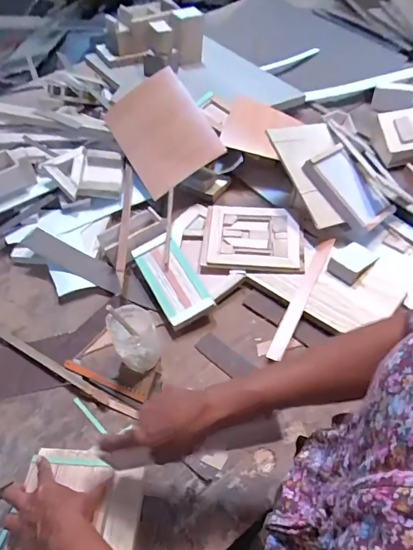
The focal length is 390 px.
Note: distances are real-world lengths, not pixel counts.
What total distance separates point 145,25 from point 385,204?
2.096 ft

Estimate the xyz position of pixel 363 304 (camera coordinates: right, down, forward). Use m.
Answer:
(0.250, 0.052, 0.624)

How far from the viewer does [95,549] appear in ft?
1.016

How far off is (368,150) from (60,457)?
80.4cm

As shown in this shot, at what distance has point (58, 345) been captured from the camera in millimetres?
617

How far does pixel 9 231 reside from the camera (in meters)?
0.756

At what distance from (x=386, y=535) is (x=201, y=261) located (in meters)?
0.534

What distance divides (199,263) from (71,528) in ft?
1.457

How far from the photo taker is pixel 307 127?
2.585ft

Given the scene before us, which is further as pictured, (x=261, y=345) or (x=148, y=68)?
(x=148, y=68)

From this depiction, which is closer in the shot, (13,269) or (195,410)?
(195,410)

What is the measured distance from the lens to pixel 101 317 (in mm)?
646

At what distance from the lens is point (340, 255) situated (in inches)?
27.38

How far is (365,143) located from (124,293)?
0.590 meters

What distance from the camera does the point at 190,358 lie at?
0.603 metres

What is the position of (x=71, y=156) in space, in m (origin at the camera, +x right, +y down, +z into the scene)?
(-0.274, -0.235, 0.823)

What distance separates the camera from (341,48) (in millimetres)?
1133

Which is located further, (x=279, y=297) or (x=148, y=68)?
(x=148, y=68)

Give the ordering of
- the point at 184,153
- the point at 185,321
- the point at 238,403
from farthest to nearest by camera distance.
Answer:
the point at 184,153 → the point at 185,321 → the point at 238,403

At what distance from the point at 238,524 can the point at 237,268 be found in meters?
0.386

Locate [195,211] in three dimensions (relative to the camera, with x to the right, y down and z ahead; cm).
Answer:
(-2.1, -12.0, 79.3)

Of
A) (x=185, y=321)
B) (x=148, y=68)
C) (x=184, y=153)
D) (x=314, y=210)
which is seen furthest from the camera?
(x=148, y=68)

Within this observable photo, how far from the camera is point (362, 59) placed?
45.79 inches
